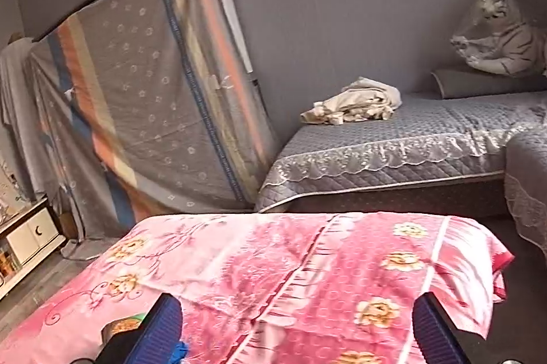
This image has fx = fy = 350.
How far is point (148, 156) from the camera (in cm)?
200.9
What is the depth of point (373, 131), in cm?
145.5
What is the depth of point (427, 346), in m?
0.10
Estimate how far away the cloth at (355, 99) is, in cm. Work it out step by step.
Real size ≈ 45.3 cm
Endpoints: (313, 104), (400, 95)
Size in the image = √((400 − 313)² + (104 − 95)²) = 87 px
Depth = focal length × real size / size in the image = 350 × 45.3 / 87 = 182.2 cm
